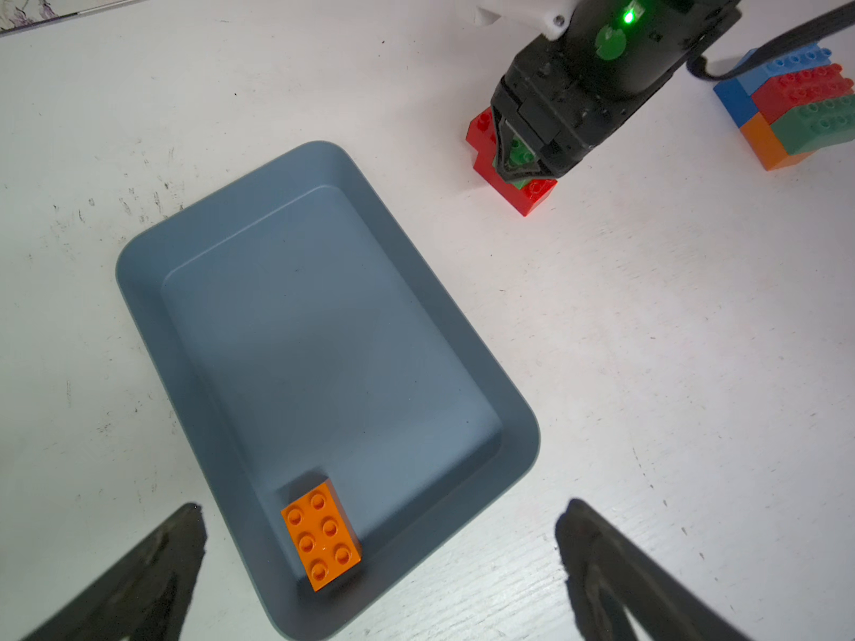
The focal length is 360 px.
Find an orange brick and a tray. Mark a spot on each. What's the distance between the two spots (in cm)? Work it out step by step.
Orange brick: pixel (320, 536), depth ≈ 22.0 cm
Tray: pixel (518, 427), depth ≈ 24.7 cm
Offset in the image plane ≈ 14.2 cm
Depth offset = 24.7 - 22.0 = 2.7 cm
Distance = sqrt(offset in the image plane^2 + depth offset^2) = sqrt(14.2^2 + 2.7^2) = 14.5 cm
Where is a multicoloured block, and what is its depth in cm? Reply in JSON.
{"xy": [793, 106], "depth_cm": 30.2}
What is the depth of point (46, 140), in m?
0.332
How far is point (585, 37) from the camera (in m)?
0.190
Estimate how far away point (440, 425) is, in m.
0.260
